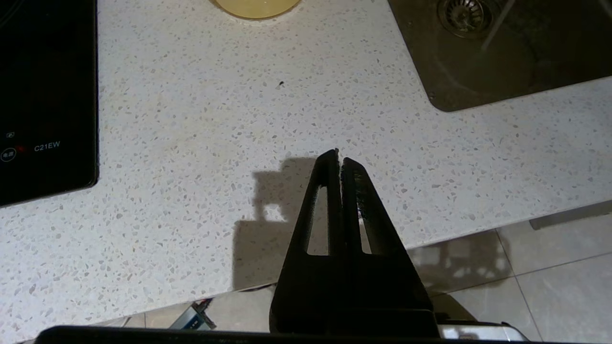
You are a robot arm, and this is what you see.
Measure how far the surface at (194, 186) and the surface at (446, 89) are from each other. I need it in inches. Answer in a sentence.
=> As the crow flies, the surface at (194, 186) to the surface at (446, 89) is 9.5 inches.
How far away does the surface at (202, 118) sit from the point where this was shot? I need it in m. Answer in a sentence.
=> Measured from the camera, the surface at (202, 118) is 0.286 meters away.
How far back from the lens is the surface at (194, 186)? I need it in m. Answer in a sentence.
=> From where the picture was taken, the surface at (194, 186) is about 0.263 meters away.
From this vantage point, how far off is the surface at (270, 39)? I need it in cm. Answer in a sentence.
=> Looking through the camera, the surface at (270, 39) is about 31.2 centimeters away.
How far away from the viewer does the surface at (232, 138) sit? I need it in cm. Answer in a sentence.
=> Measured from the camera, the surface at (232, 138) is 27.7 centimeters away.
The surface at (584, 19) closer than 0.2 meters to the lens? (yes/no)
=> no
